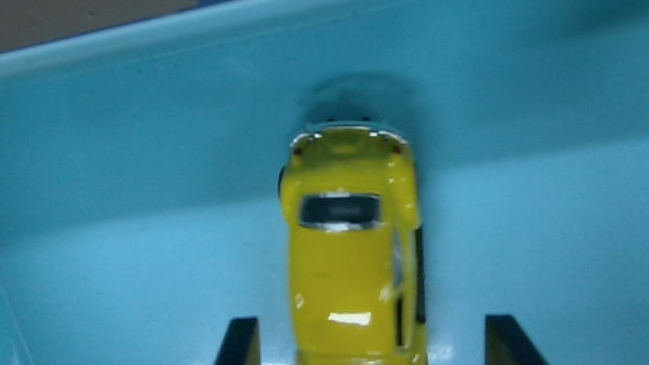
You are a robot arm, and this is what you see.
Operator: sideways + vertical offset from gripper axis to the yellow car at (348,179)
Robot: Shift 0.6 centimeters left and 4.2 centimeters up.
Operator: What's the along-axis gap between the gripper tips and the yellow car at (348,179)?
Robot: It's 2.2 centimeters.
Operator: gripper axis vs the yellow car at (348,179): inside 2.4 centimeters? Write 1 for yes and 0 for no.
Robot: 0
